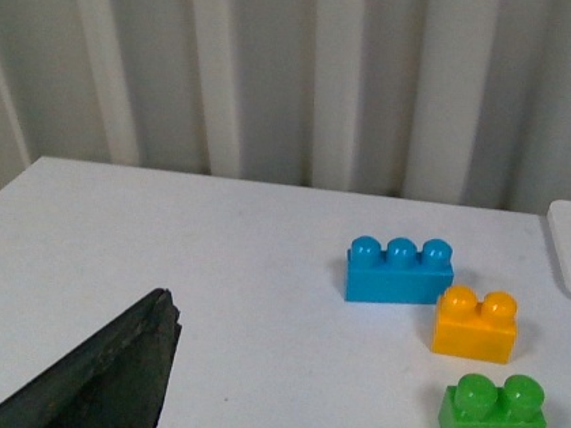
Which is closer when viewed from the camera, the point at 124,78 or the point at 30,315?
the point at 30,315

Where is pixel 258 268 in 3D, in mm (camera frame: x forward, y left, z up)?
(555, 26, -55)

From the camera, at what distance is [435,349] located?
452mm

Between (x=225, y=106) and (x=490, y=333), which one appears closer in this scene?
(x=490, y=333)

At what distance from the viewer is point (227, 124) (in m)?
0.70

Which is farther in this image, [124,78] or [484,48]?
[124,78]

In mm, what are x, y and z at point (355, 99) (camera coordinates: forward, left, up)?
(646, -85, 137)

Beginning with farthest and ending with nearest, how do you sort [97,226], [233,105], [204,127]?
[204,127] → [233,105] → [97,226]

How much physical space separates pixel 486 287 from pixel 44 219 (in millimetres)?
482

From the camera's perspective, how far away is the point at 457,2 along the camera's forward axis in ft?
1.85

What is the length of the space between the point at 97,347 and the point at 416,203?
60.2 cm

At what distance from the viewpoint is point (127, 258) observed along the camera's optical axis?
1.877 feet

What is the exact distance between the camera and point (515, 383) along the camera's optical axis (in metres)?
0.35

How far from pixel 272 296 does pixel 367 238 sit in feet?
0.35

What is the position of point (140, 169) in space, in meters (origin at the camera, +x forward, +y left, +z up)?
(0.711, 0.182, 0.057)

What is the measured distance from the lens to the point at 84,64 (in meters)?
0.74

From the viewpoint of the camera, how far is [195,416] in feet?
1.35

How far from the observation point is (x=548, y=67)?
0.61 metres

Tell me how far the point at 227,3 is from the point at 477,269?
15.78 inches

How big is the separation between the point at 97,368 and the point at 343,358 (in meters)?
0.39

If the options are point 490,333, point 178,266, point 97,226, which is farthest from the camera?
point 97,226

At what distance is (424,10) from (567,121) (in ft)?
0.71

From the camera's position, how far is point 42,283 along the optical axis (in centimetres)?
54.1
